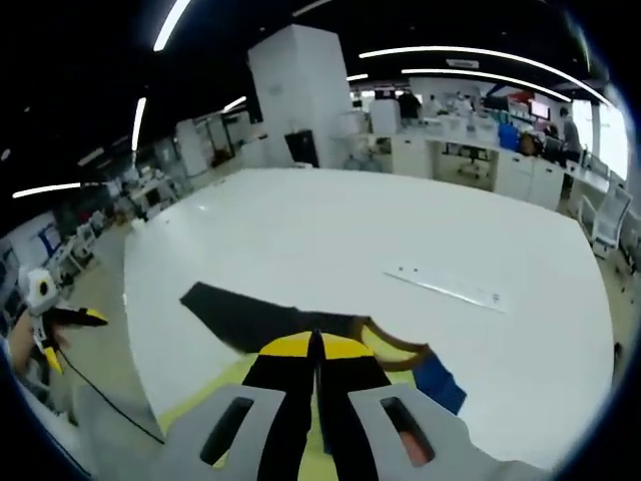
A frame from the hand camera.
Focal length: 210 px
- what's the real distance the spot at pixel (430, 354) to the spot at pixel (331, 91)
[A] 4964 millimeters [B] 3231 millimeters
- [B]
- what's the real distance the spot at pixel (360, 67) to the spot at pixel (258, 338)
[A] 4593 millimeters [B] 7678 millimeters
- [B]
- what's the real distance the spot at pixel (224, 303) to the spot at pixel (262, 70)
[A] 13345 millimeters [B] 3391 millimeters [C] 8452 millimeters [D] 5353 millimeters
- [B]
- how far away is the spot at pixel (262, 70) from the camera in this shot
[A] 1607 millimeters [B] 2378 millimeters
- [B]
